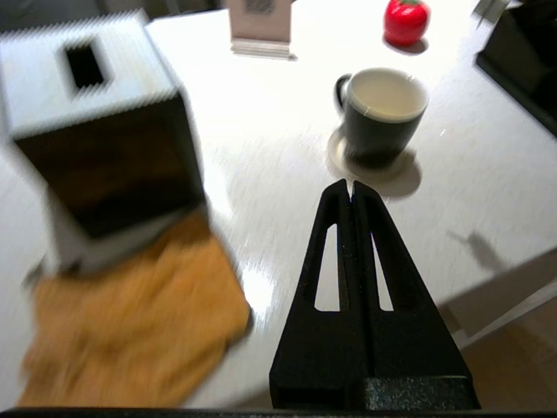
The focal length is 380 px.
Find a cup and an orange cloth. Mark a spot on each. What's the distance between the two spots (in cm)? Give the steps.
Cup: pixel (379, 93), depth ≈ 45.8 cm
Orange cloth: pixel (140, 323), depth ≈ 32.0 cm
Gap in the image plane ≈ 32.8 cm
Depth gap = 45.8 − 32.0 = 13.8 cm
Distance = √(gap in the image plane² + depth gap²) = √(32.8² + 13.8²) = 35.6 cm
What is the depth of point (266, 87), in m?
0.561
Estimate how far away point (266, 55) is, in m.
0.604
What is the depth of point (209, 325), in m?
0.330
